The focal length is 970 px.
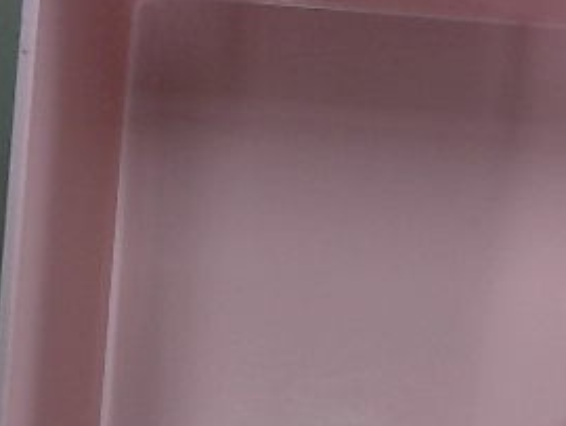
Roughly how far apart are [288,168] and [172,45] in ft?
0.202

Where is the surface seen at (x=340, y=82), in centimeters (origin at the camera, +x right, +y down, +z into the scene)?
(2.1, -4.7, 35.7)

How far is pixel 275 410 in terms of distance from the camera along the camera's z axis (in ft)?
1.157

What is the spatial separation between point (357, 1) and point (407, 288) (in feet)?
0.347

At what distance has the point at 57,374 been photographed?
0.297 m

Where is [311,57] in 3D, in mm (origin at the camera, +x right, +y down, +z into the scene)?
(10, -57, 358)

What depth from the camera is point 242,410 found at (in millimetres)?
353

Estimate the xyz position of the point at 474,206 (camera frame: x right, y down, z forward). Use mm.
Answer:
(70, -2, 355)

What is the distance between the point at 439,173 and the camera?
0.356 m

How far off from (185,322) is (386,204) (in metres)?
0.085

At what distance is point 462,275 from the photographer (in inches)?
13.94

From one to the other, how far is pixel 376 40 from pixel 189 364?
0.137 meters

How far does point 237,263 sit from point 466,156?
9.3 centimetres

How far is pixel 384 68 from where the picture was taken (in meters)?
0.358

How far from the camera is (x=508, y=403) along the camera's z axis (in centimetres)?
35.2

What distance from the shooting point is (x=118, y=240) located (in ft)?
1.168

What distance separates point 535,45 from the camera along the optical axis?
0.358 meters

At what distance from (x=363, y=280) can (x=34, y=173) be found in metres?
0.137
